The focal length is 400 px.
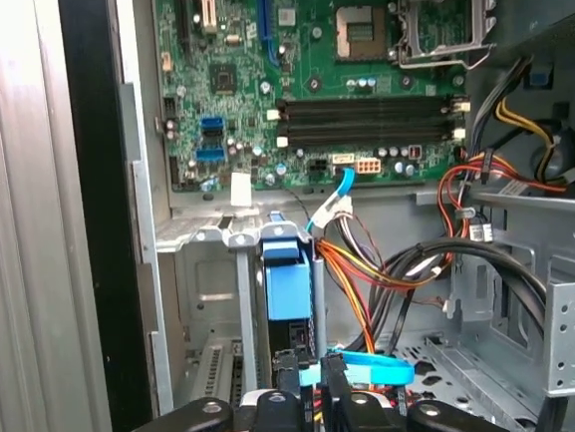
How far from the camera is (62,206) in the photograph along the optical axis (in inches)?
13.00

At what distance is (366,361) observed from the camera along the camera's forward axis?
223 mm

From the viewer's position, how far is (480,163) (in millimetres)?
309

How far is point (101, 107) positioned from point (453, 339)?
34.5 cm

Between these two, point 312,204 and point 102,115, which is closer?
point 102,115

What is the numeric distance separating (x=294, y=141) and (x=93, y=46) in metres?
0.18

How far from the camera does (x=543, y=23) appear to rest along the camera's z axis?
254mm

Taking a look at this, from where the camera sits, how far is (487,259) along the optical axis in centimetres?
27.5

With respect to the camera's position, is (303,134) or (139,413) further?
(303,134)

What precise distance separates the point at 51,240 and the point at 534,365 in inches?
15.12

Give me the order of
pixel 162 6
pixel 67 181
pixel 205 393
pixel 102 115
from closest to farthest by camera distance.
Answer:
pixel 102 115 → pixel 205 393 → pixel 162 6 → pixel 67 181

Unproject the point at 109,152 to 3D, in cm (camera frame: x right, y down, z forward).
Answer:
(-7.4, -2.6, 16.1)

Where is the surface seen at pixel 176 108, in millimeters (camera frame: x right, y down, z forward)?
(-88, -85, 312)

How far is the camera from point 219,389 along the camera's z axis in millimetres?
267

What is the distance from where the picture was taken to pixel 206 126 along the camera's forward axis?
0.31 meters

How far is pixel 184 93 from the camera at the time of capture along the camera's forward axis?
31.2cm

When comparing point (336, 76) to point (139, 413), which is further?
point (336, 76)

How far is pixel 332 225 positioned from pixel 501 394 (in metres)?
0.18

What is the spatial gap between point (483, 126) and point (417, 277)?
14.0 cm

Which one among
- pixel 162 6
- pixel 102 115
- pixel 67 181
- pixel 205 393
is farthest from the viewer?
pixel 67 181

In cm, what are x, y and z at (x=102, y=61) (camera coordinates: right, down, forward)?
(-7.4, -6.2, 15.8)

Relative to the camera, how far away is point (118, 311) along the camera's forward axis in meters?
0.17

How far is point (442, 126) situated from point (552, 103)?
0.365 feet
